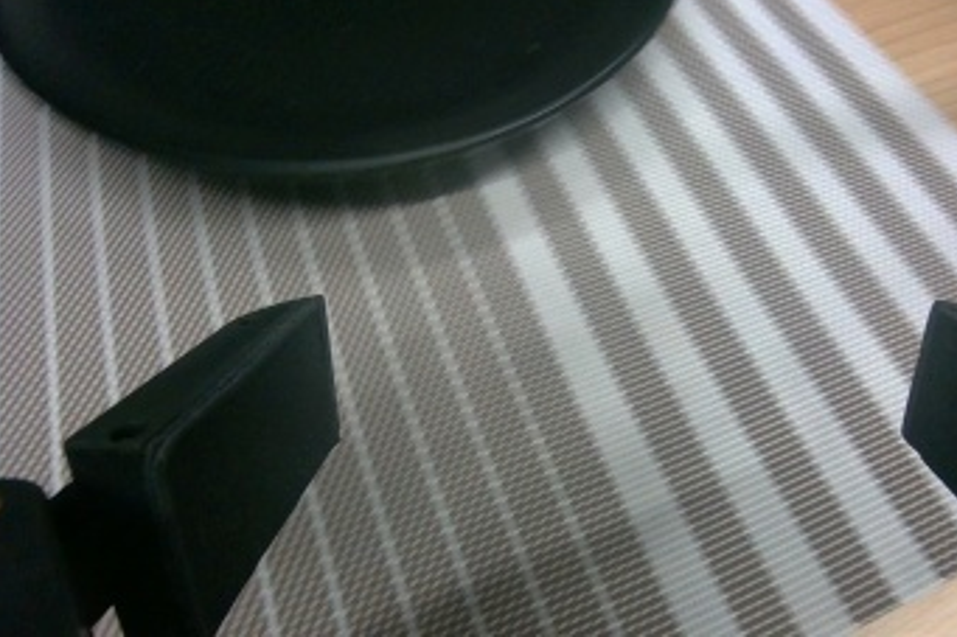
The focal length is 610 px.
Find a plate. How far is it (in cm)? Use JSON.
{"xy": [318, 60], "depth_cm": 18.9}
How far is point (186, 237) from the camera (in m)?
0.166
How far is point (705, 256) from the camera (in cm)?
16.9
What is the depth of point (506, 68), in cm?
18.6
